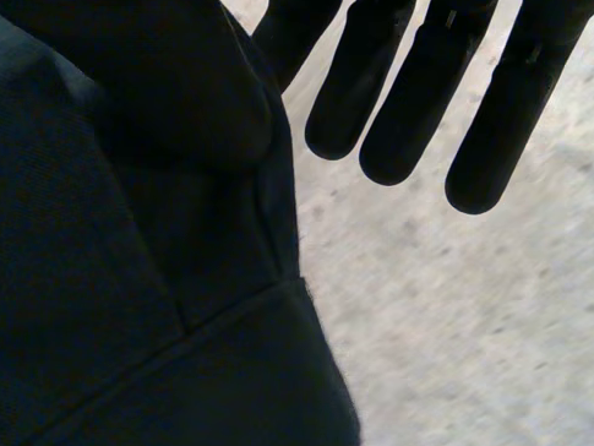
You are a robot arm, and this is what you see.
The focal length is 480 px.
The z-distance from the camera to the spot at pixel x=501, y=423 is 0.48 meters.
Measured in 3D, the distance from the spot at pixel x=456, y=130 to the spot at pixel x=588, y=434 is 0.33 meters.
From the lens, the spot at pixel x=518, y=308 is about 0.49 meters away.
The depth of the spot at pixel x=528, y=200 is 0.50 meters.
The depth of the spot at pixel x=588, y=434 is 0.46 meters.
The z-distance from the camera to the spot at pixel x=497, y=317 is 0.49 meters.
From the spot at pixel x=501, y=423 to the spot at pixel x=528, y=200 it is 0.23 meters.
